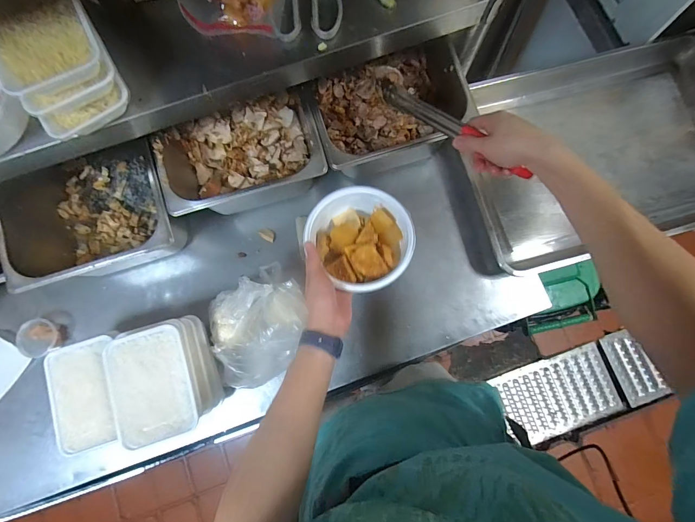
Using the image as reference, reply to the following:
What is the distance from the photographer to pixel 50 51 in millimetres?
391

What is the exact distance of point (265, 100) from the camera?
0.631 m

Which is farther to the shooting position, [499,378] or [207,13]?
[499,378]

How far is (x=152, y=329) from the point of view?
0.540 metres

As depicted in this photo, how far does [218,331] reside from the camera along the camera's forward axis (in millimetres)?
587

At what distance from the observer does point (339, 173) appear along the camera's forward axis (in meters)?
0.696

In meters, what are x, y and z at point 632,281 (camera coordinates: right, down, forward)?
(0.281, 0.021, 0.332)

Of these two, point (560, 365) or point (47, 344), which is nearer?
point (47, 344)

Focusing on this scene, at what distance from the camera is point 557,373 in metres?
1.425

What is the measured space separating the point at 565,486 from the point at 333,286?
32.7 cm

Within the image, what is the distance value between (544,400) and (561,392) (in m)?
0.083

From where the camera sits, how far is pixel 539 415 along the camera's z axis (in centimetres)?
140.4

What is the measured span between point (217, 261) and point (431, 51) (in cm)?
58.5

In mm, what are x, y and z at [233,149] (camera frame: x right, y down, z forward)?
(-222, -217, 658)

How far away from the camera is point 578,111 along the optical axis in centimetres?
73.6

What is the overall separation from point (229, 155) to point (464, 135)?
434 millimetres

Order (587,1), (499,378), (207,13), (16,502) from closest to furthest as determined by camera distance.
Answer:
(207,13)
(16,502)
(587,1)
(499,378)

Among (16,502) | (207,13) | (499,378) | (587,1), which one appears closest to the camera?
(207,13)

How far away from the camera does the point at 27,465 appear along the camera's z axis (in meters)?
0.635

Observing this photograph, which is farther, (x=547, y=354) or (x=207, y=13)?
(x=547, y=354)

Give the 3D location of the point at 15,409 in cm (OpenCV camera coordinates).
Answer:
(-63.6, 28.5, 64.7)

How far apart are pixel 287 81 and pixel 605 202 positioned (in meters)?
0.475

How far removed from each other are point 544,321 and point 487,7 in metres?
0.830
